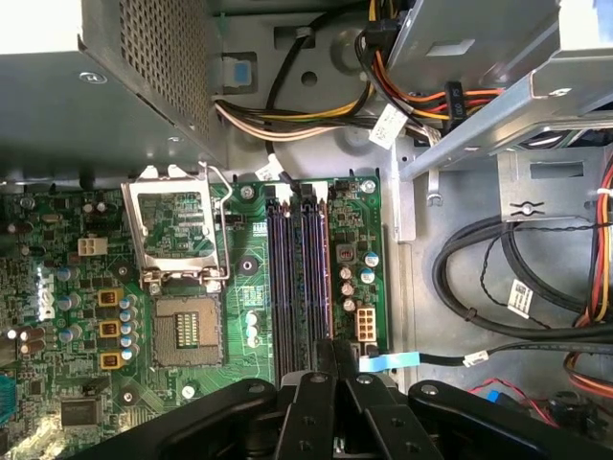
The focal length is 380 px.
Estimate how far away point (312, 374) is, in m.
0.121
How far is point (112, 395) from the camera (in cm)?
22.3
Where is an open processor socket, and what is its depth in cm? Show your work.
Pixel: (186, 331)
Endpoints: (186, 297), (188, 365)
Span in the image = √((188 - 186)² + (365 - 297)²) = 68 px
Actual span ≈ 4.0 cm
Depth = focal length · actual span / span in the image = 380 · 4.0 / 68 = 22.4 cm
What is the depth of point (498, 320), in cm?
23.5
